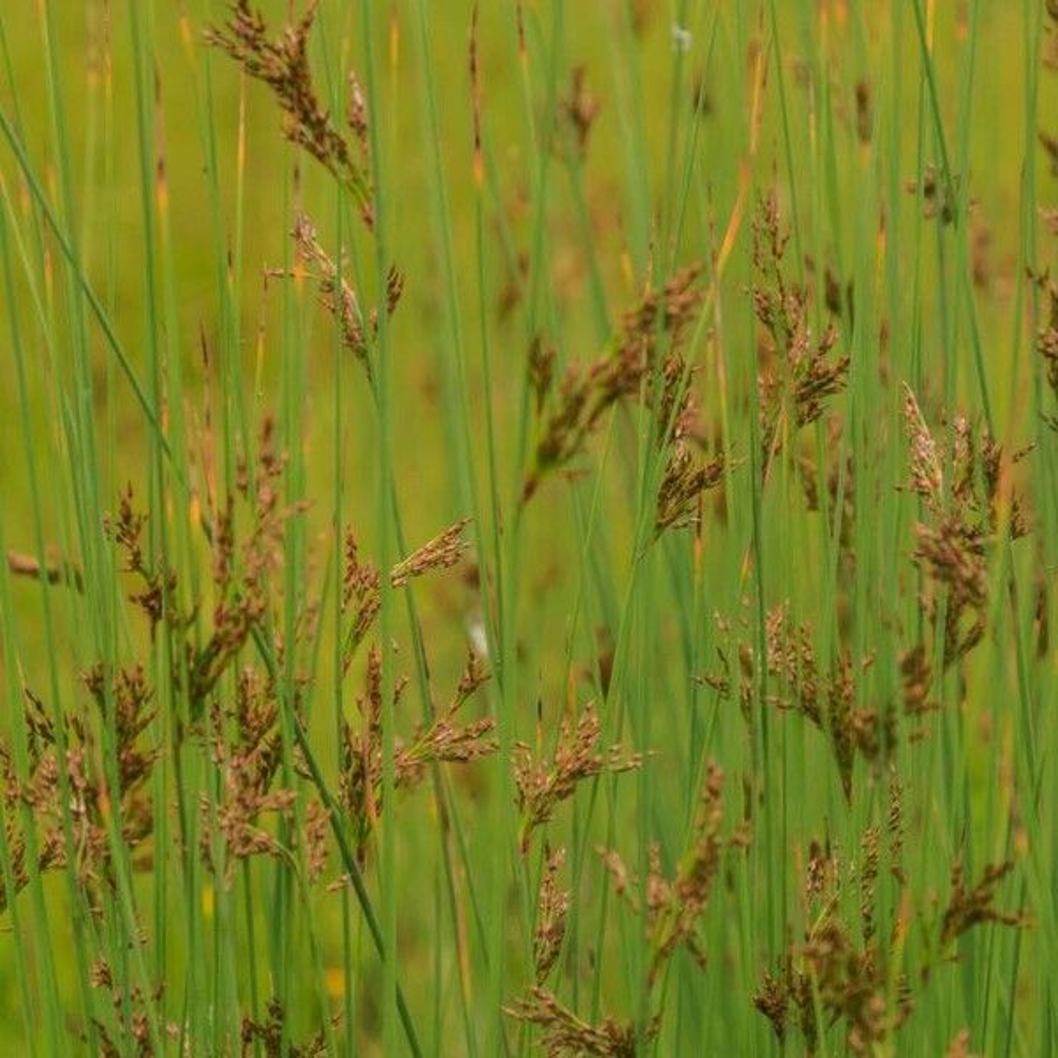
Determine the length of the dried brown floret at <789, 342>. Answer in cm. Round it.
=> 8cm
